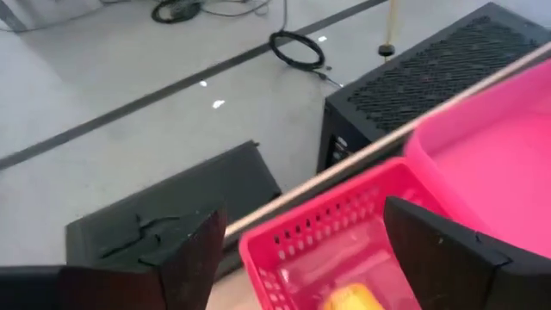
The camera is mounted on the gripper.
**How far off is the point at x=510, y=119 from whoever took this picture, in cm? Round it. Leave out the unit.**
24

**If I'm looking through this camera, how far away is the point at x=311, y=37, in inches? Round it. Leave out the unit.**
61

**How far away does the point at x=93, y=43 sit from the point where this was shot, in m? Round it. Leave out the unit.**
1.63

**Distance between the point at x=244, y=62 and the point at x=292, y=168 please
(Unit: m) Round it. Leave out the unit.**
0.68

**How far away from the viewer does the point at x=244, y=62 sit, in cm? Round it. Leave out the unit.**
147

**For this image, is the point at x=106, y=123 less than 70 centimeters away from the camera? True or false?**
false

